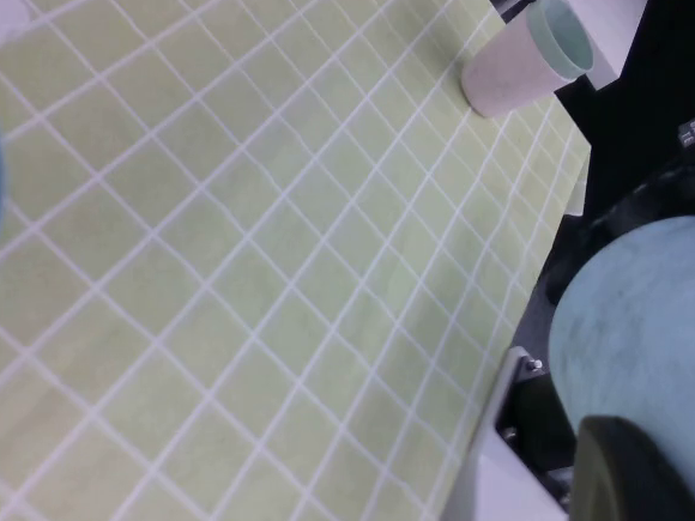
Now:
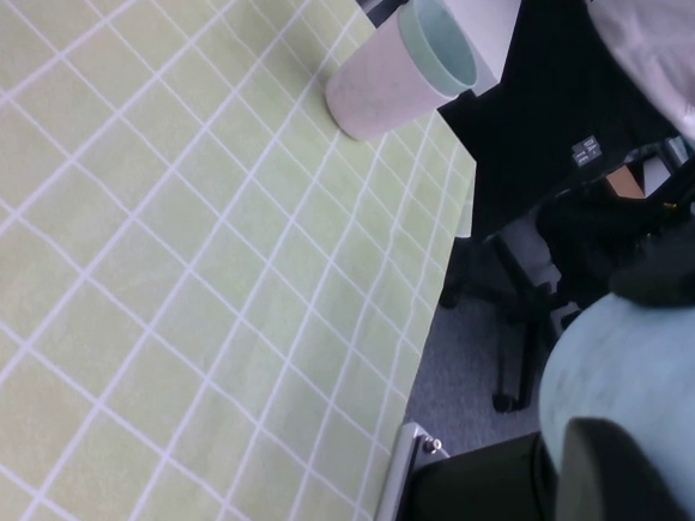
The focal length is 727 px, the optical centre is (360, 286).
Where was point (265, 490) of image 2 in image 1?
[400, 370]
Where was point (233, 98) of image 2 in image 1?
[388, 76]
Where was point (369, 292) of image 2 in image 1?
[488, 240]
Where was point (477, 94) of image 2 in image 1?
[596, 87]
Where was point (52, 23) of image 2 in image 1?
[265, 14]
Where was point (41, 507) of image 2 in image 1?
[255, 342]
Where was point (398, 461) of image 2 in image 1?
[504, 373]
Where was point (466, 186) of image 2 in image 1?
[580, 166]
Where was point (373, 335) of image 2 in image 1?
[489, 275]
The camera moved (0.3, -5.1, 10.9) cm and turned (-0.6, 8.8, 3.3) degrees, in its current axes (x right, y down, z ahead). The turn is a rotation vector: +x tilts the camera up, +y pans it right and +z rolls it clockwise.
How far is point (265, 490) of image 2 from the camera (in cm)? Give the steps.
In image 1: (400, 370)
Lens distortion: small
Without the rotation = (400, 370) rotated by (0.6, -8.8, -3.3) degrees = (293, 363)
Disparity in y = 363 - 490 = -127 px
Pixels from centre = 363 - 286 = 77 px
Depth = (focal length * move down - pixels from centre * move ahead) / disparity = (727 * (-5.1) - 77 * 10.9) / (-127) = (-3707.7 - 839.3) / (-127) = -4547 / (-127) = 35.8 cm
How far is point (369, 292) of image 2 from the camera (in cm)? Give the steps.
In image 1: (488, 240)
Lens distortion: small
Without the rotation = (488, 240) rotated by (0.6, -8.8, -3.3) degrees = (372, 229)
Disparity in y = 229 - 292 = -63 px
Pixels from centre = 229 - 286 = -57 px
Depth = (focal length * move down - pixels from centre * move ahead) / disparity = (727 * (-5.1) - (-57) * 10.9) / (-63) = (-3707.7 - (-621.3)) / (-63) = -3086.4 / (-63) = 49.0 cm
